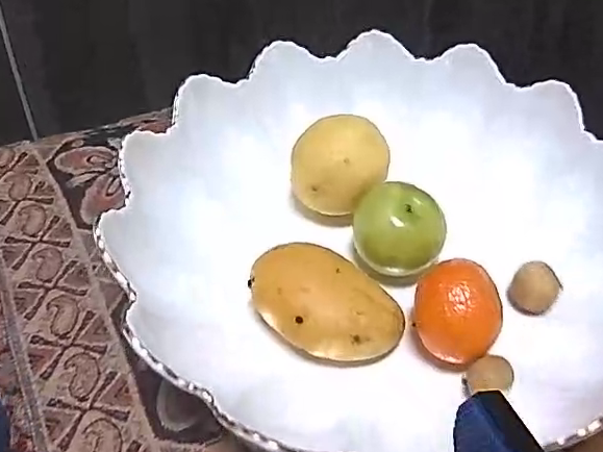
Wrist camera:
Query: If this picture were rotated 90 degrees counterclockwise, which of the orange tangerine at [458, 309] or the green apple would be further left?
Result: The green apple.
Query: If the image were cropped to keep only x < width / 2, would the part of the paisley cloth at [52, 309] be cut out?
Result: No.
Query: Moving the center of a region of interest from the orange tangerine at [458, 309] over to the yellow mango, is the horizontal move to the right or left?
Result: Left.
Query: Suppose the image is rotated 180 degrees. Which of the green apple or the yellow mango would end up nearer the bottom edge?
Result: The green apple.
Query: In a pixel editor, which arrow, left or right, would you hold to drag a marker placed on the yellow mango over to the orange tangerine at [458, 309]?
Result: Right.
